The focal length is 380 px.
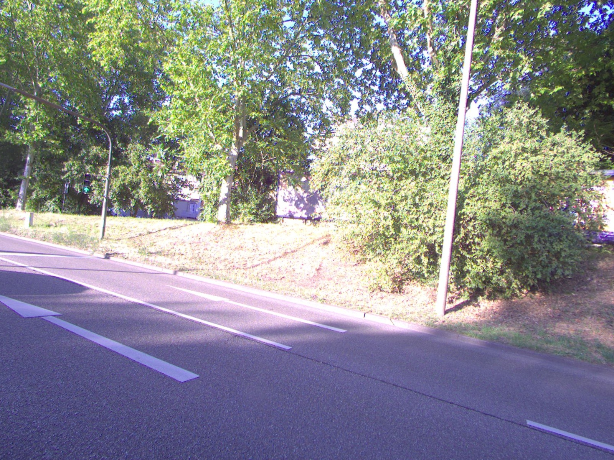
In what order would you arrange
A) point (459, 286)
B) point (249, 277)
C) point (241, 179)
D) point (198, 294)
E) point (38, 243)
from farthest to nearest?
point (241, 179), point (38, 243), point (249, 277), point (459, 286), point (198, 294)

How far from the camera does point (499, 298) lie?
35.2ft

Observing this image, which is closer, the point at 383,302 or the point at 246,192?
the point at 383,302

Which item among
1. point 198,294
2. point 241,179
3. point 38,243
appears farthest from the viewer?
point 241,179

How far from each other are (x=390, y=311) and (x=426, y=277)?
3.19 metres

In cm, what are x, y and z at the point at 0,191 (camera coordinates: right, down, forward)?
(-3513, -427, 4192)

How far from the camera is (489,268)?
9.98 metres

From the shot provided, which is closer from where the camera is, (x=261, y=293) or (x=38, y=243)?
(x=261, y=293)

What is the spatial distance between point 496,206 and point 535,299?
313 cm

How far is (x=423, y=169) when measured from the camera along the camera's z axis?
11236 millimetres

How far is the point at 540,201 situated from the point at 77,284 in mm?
11615

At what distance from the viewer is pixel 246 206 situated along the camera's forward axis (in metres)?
23.1

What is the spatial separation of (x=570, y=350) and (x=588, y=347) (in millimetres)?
810

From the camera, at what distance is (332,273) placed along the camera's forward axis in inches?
517

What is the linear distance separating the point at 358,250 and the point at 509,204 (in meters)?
6.01

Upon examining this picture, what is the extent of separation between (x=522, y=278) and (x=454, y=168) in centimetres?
453

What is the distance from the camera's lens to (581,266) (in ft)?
39.5

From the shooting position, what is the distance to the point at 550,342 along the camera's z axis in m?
7.83

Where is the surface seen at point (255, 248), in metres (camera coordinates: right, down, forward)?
(-2.18, 0.76, 15.90)

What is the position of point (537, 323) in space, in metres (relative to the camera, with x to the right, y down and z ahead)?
(5.61, 2.21, 9.44)

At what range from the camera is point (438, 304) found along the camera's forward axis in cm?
1013

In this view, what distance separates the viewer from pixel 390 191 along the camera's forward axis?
11.7m
